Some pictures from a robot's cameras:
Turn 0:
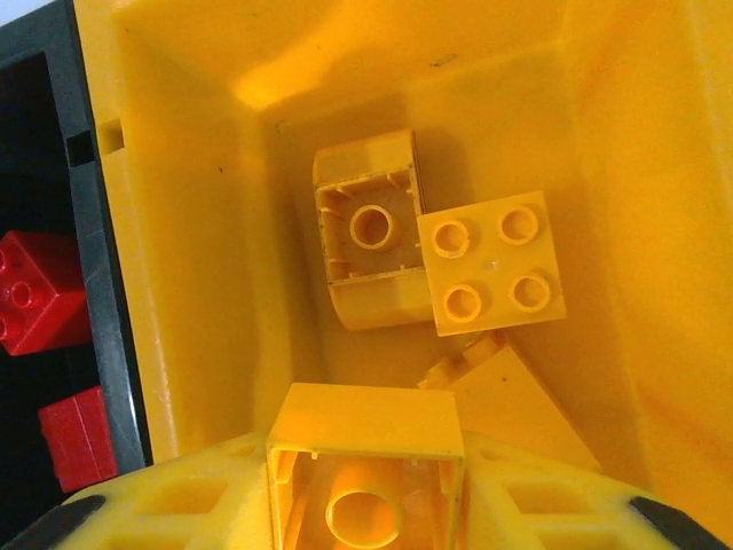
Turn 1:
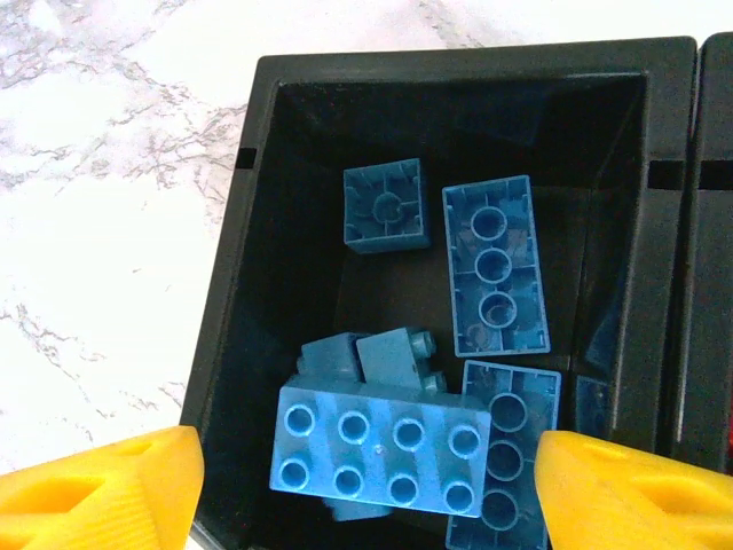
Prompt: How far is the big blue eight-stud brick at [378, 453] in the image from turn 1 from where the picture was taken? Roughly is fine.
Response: ~13 centimeters

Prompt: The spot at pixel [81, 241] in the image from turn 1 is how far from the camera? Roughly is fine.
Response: ~27 centimeters

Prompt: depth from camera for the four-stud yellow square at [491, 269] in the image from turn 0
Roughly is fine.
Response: ~11 centimeters

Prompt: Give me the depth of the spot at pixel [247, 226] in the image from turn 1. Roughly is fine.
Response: ~13 centimeters

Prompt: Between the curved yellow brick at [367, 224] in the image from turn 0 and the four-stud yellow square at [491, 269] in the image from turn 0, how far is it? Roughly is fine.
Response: ~5 centimeters

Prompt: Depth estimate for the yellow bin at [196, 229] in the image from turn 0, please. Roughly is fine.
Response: ~11 centimeters

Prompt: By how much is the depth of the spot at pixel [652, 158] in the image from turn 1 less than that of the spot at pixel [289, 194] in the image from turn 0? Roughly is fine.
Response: 6 centimeters

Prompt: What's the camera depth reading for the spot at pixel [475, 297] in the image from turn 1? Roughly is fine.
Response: ~17 centimeters

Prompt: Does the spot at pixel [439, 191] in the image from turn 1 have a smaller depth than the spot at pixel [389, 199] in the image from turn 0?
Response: nope

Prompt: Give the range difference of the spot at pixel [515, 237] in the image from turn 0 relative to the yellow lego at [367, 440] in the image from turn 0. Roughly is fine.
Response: ~3 centimeters

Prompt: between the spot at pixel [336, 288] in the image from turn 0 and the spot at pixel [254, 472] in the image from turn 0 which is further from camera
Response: the spot at pixel [336, 288] in the image from turn 0

